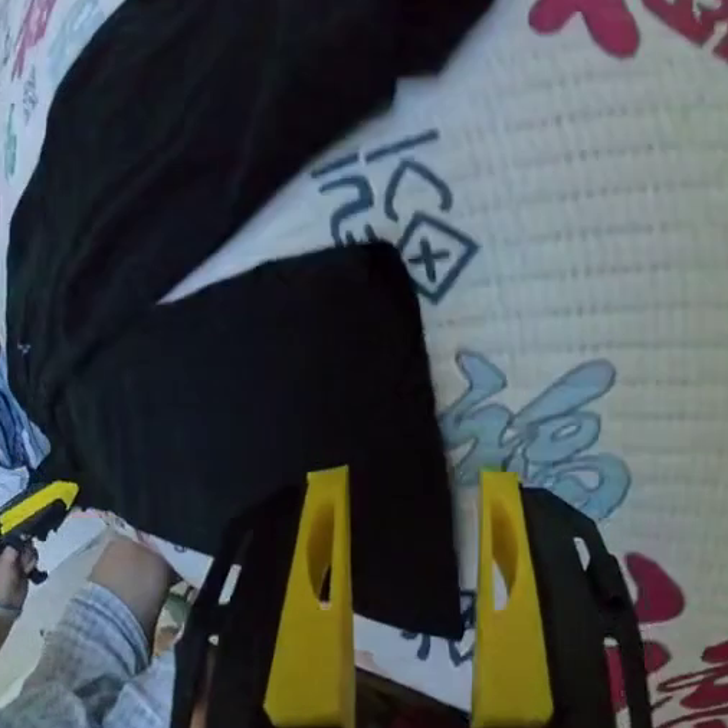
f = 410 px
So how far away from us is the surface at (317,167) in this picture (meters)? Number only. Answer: 0.132
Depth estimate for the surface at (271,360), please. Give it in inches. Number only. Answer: 6.7
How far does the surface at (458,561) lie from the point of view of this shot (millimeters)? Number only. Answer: 146
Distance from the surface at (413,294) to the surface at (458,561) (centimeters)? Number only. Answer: 10.4
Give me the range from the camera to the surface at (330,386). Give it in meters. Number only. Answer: 0.156
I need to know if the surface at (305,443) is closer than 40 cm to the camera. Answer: yes
